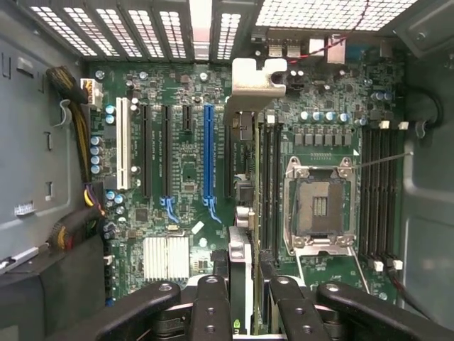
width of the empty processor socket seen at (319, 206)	0.078 meters
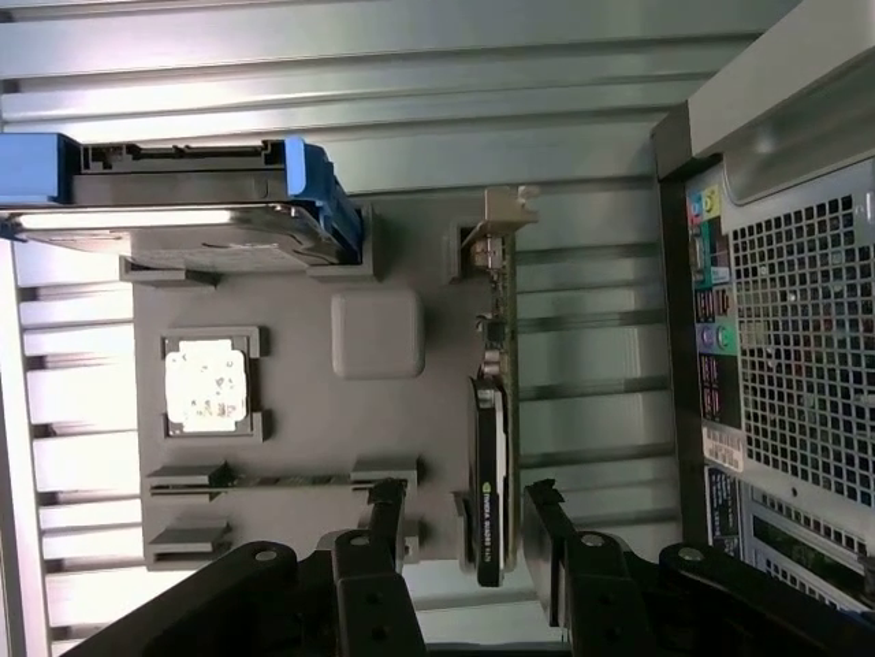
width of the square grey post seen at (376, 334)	0.029 meters
